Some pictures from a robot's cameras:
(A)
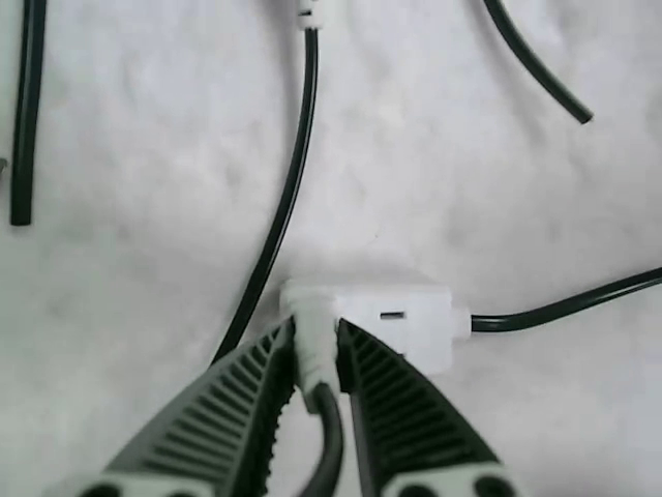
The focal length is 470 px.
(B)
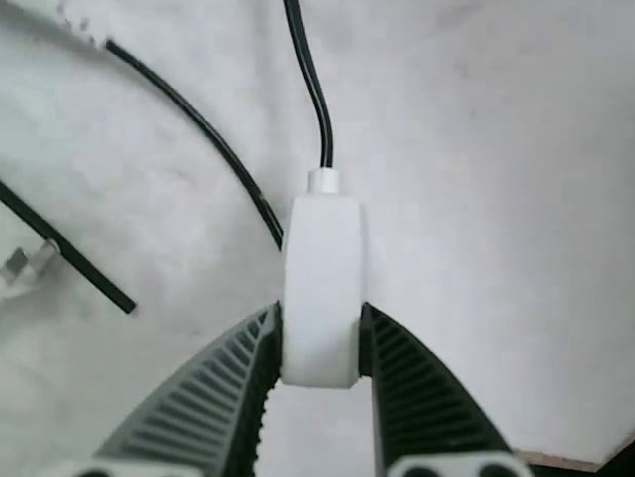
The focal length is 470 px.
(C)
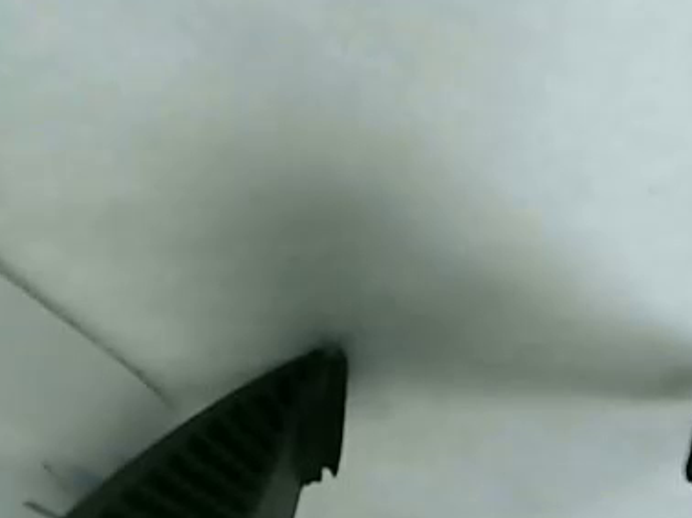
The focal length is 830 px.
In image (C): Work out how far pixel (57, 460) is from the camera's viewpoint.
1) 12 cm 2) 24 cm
1
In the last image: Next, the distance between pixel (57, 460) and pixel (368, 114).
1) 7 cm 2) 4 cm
1
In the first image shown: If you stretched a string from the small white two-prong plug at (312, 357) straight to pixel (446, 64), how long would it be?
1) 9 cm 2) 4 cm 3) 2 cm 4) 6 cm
1
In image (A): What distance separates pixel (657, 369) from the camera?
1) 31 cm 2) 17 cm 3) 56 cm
2
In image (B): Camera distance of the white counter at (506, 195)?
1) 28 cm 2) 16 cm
2
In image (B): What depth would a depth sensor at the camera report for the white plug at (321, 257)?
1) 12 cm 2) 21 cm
1
